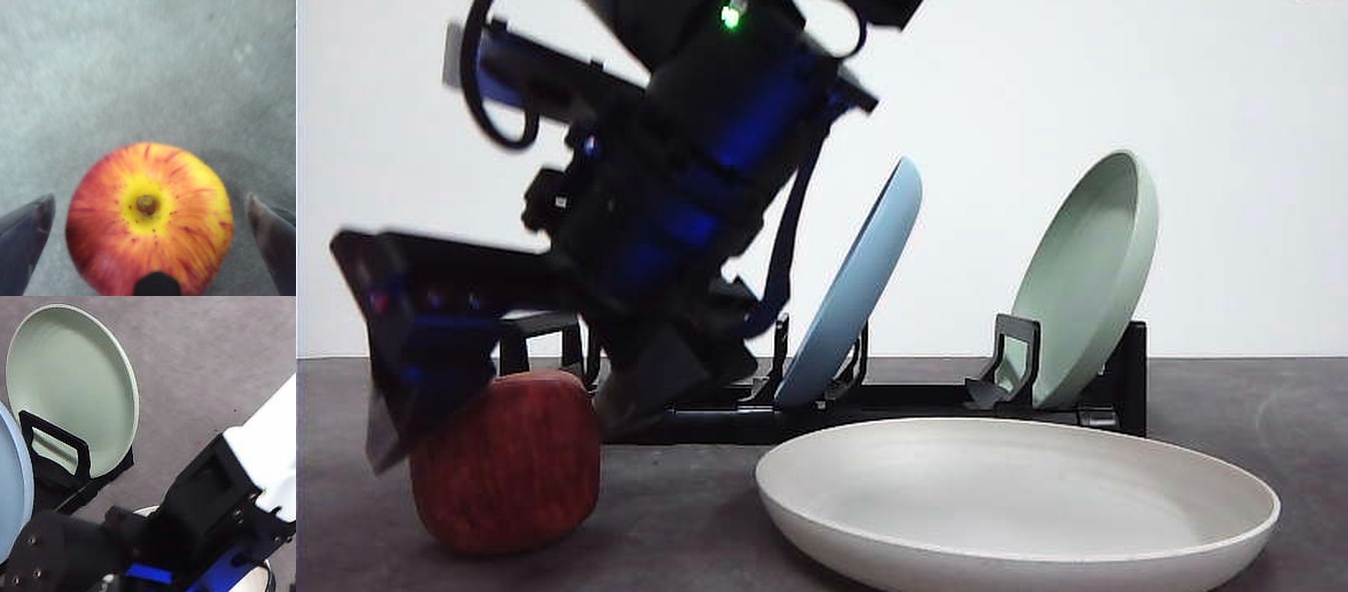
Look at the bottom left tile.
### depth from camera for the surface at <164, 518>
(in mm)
299 mm

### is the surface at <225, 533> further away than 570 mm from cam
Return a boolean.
false

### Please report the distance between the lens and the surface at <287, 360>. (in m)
0.840 m

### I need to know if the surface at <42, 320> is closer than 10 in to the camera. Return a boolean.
false

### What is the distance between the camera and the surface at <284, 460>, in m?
0.274 m

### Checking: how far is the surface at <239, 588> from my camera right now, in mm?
522 mm

